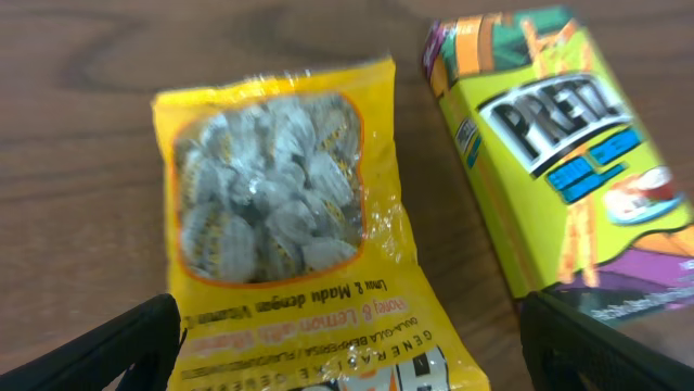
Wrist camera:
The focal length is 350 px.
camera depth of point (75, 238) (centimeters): 14.7
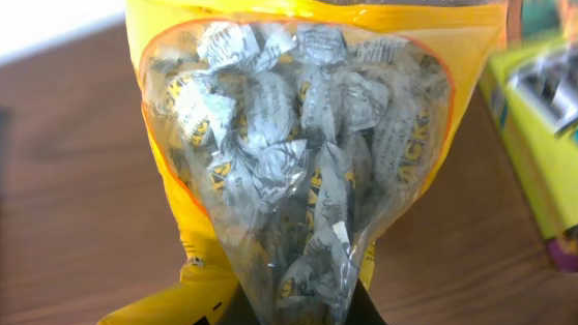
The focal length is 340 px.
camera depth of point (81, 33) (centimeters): 30.8
